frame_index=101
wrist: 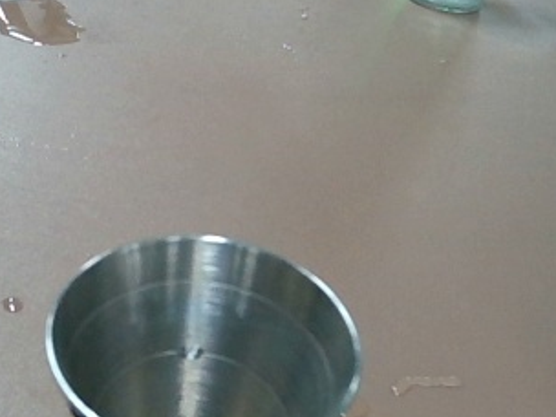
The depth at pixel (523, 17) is 720mm.
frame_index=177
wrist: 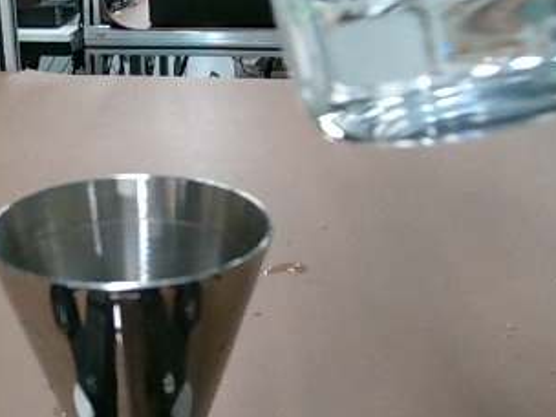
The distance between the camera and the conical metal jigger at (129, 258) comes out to 131mm.
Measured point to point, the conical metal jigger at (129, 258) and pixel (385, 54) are 67mm apart.
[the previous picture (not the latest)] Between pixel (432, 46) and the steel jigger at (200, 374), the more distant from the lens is pixel (432, 46).
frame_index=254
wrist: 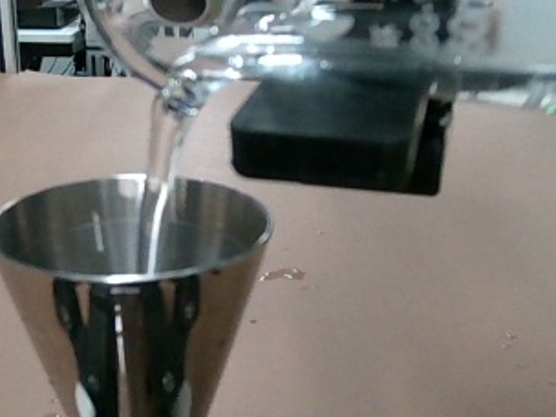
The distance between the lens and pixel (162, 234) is 134mm.
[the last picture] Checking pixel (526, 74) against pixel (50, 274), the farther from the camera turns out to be pixel (526, 74).
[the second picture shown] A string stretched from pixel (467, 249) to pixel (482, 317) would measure 110mm.
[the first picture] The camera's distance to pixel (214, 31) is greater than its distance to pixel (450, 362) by 268mm.
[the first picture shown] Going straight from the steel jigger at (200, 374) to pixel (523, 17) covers 669mm.
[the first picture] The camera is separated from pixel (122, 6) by 578mm.
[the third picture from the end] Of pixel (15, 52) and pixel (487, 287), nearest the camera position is pixel (487, 287).
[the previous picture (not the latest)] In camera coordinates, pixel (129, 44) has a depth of 1713mm.
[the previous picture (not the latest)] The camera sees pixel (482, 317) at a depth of 492mm.
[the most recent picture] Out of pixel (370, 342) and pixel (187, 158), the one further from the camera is pixel (187, 158).
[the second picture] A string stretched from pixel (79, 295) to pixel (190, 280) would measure 15mm.
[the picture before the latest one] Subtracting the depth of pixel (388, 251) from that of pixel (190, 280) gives -485mm.
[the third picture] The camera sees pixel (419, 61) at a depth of 122mm.
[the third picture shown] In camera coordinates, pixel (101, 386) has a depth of 105mm.
